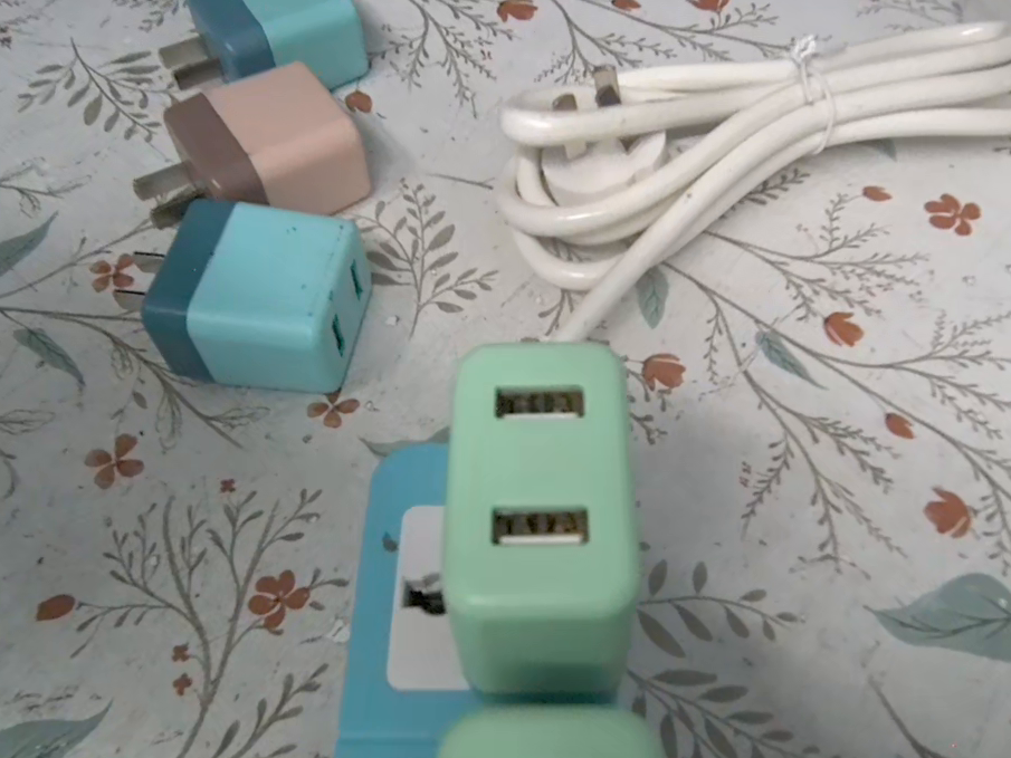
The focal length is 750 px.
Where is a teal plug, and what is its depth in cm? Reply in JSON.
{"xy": [542, 562], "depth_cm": 9.5}
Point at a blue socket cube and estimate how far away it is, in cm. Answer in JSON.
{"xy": [267, 282], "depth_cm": 18.4}
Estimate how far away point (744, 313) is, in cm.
21.4
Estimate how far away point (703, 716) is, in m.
0.159
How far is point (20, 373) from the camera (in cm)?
20.3
